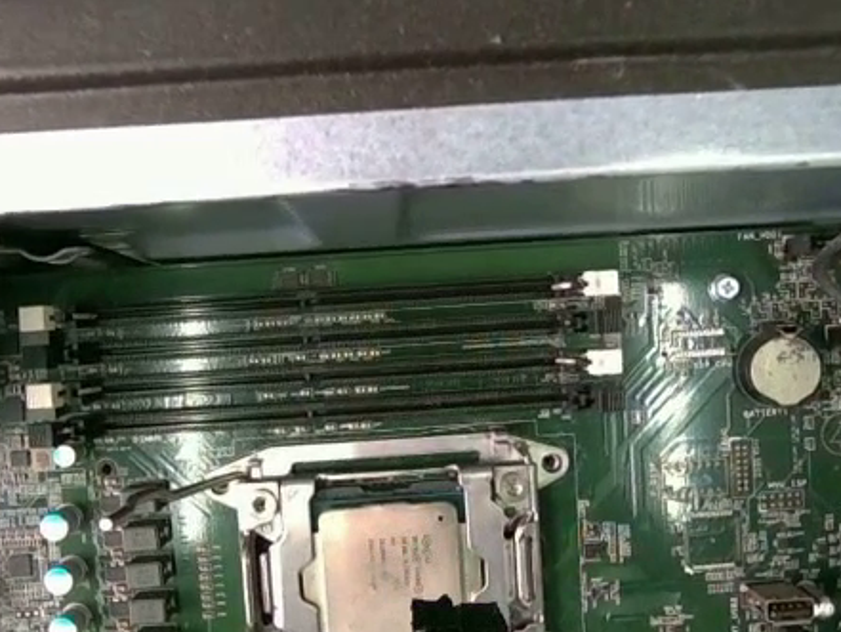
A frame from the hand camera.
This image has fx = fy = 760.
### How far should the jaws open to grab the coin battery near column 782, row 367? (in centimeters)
2.3 centimeters.

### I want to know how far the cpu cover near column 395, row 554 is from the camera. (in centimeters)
20.7 centimeters.

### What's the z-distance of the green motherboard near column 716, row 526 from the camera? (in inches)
8.5 inches.

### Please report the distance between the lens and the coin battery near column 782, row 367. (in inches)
8.2 inches.

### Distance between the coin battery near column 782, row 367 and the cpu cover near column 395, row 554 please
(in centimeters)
11.9 centimeters.

